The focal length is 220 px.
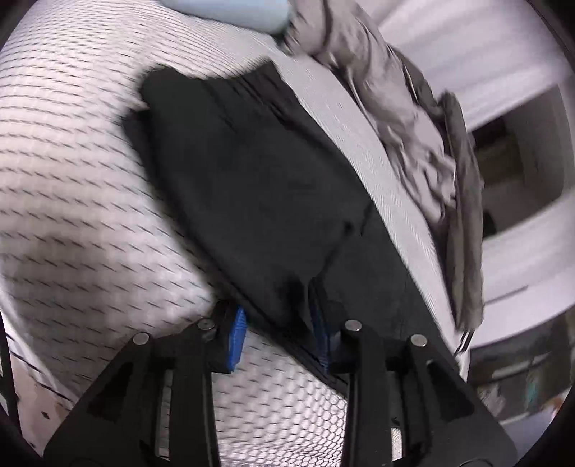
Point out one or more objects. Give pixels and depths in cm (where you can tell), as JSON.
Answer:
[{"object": "crumpled grey garment", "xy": [406, 107], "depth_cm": 54.4}, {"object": "white mattress", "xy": [72, 172]}]

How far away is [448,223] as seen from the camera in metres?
0.627

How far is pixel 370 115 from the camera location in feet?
1.749

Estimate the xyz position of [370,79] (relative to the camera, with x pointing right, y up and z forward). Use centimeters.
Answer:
(24.9, 43.5, 48.2)

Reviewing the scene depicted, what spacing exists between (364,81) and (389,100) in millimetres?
99

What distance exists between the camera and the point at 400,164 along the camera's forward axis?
0.572 metres

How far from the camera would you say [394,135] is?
1.772 ft

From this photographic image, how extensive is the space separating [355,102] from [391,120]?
11.7 centimetres

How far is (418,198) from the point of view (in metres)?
0.591

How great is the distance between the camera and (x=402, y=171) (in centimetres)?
57.5

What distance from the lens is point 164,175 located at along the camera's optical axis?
0.345ft

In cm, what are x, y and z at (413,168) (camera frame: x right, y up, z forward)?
(39.5, 19.5, 56.4)

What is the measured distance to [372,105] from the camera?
517 mm
